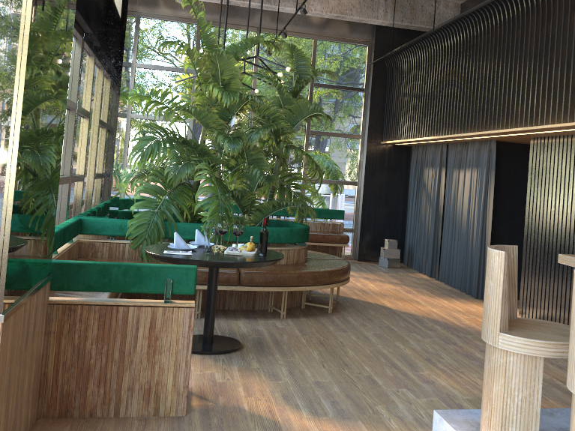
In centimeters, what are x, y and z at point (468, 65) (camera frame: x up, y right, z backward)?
(184, 223, -792)

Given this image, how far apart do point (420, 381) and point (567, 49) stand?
324 cm

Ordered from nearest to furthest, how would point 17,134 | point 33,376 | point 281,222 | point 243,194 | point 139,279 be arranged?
point 17,134, point 33,376, point 139,279, point 243,194, point 281,222

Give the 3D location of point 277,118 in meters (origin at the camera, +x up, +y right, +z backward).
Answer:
(1.11, -0.12, -7.58)

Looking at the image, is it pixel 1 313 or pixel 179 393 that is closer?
pixel 1 313

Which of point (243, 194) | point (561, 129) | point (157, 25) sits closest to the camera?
point (561, 129)

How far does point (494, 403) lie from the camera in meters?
3.38

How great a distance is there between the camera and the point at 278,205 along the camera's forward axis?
7408mm

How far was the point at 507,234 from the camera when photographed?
8436 mm

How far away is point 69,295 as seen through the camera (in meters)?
4.79

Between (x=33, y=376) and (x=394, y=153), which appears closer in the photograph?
(x=33, y=376)

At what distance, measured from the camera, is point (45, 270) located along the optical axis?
366cm

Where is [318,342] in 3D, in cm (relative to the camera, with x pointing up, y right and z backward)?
(-107, 28, -581)

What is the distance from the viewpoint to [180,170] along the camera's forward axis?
673 cm

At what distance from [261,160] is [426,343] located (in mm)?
2698

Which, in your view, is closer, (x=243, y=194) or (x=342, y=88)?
(x=243, y=194)

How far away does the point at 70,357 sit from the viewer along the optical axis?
386cm

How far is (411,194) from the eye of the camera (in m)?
11.1

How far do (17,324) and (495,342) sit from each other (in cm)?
224

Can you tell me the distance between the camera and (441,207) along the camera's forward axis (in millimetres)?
9714

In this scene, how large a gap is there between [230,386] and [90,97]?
3.46m

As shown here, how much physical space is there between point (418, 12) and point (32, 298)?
28.6 feet

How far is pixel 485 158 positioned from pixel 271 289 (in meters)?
3.59
